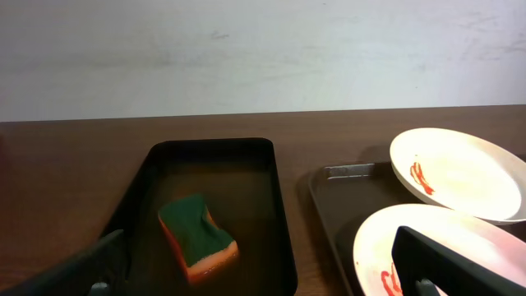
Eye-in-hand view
To pick up the sponge, how wide is it across? Reply in plain English.
Around 49mm across.

How far is it from the black tray @ [223, 168] over to the white plate @ [473, 173]? Reply in plain English.
roughly 376mm

If I drew a straight line from the brown tray @ [355, 189] to the sponge @ [203, 246], how long would it be? Reply in plain English.
approx 227mm

What is the depth value of the white plate @ [473, 173]? Reply in plain English.
It's roughly 391mm from the lens.

